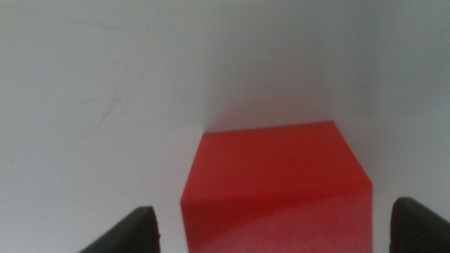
> For pointing straight at the red cube @ <278, 203>, is the needed shift up or down in the camera frame?
up
